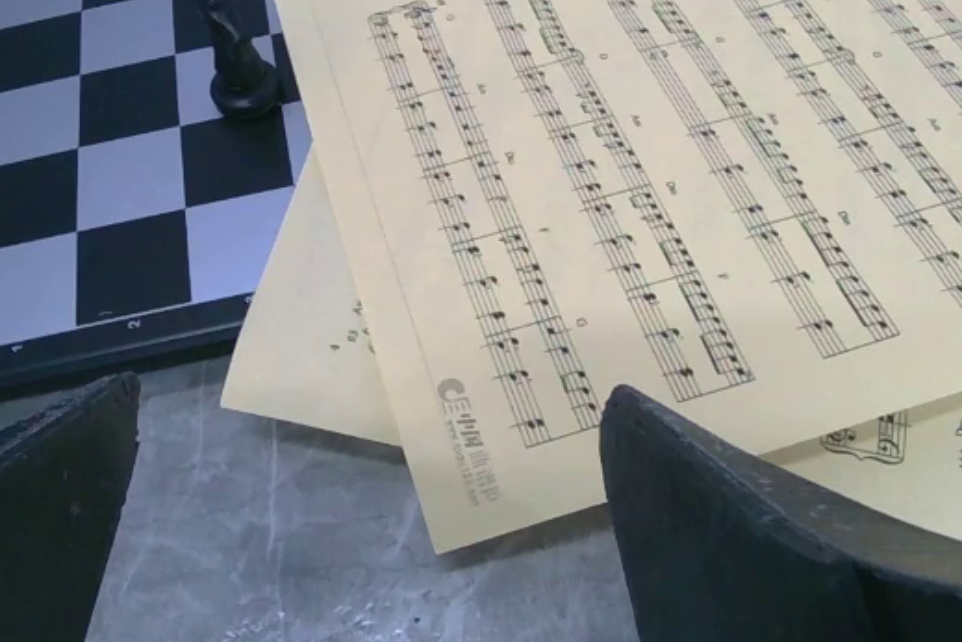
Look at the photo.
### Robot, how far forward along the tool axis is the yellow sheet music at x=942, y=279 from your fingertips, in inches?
2.6 inches

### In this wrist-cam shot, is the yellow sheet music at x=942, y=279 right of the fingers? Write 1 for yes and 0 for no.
1

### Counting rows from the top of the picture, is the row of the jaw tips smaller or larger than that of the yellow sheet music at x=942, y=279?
larger

